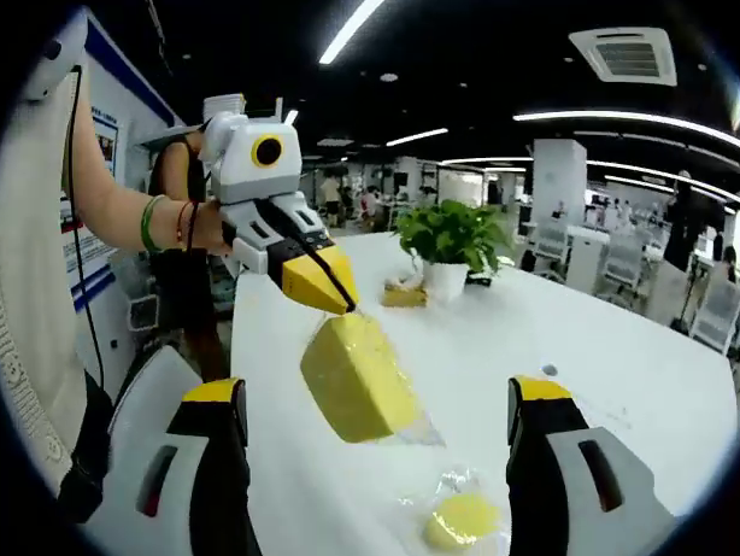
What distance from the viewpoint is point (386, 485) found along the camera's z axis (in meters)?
0.25

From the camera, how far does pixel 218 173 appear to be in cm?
16.8

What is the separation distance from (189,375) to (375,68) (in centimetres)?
350.8

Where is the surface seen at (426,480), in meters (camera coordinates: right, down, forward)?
(0.073, 0.273, 0.255)

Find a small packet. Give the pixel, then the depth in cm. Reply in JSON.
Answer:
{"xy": [405, 294], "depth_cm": 75.7}

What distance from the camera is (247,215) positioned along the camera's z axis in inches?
7.15

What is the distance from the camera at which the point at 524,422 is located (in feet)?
0.21

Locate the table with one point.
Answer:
(664, 372)

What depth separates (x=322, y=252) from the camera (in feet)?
0.58

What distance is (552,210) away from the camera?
401.3 cm

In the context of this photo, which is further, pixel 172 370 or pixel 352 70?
pixel 352 70

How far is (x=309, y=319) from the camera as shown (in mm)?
710

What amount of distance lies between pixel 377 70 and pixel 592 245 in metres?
3.39

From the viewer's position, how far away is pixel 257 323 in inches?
26.85

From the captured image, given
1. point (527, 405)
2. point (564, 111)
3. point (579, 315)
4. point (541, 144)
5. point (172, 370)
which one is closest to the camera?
point (527, 405)

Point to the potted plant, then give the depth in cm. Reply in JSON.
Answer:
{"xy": [451, 241], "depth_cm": 66.7}

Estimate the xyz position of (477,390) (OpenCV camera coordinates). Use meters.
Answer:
(0.201, 0.212, 0.414)

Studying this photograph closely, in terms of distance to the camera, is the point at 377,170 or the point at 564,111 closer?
the point at 564,111

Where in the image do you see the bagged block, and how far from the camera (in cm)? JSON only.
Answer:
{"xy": [357, 378], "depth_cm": 14.1}

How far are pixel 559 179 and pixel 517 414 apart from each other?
18.640 ft

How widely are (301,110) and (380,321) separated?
4412 millimetres
